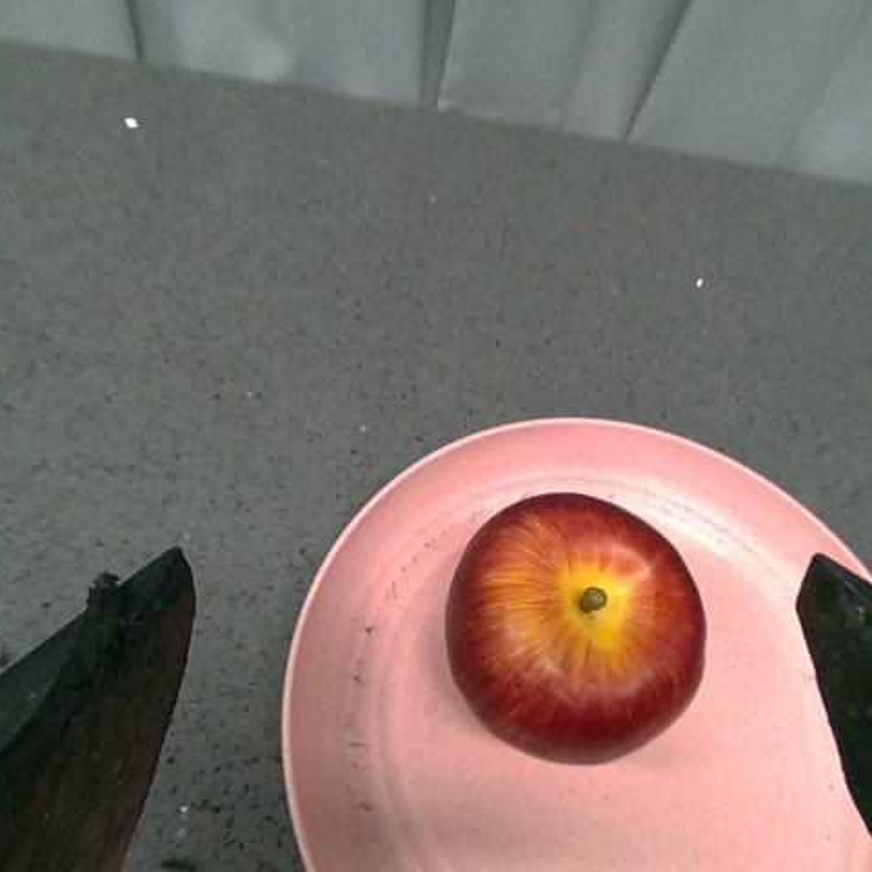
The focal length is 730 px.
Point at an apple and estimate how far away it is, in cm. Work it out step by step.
Position in the image: (574, 622)
Opposite edges: (575, 495), (575, 762)
Apparent span = 762 - 495 = 267 px
True span: about 7.6 cm
Depth = focal length * true span / apparent span = 730 * 7.6 / 267 = 20.8 cm
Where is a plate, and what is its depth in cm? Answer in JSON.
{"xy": [400, 782], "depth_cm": 23.6}
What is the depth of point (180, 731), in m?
0.24
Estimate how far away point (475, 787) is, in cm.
23.7
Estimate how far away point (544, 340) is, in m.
0.36
